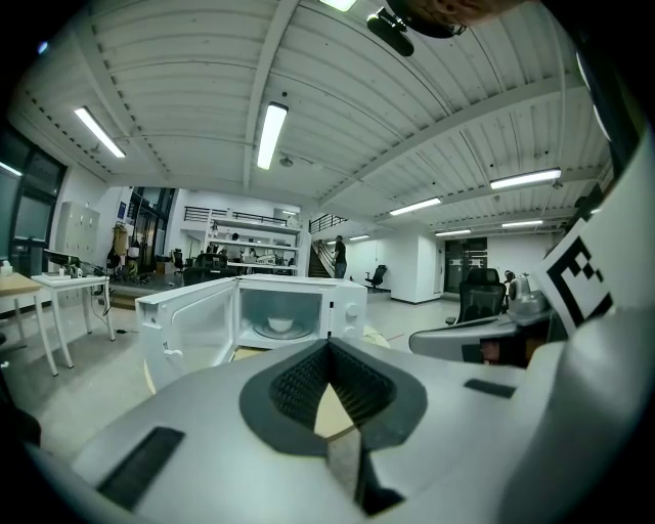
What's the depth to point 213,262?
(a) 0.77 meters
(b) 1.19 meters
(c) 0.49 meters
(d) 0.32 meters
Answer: (b)
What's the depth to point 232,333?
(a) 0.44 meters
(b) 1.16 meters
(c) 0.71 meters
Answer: (a)
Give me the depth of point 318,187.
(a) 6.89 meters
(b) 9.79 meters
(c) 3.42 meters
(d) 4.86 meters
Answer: (c)
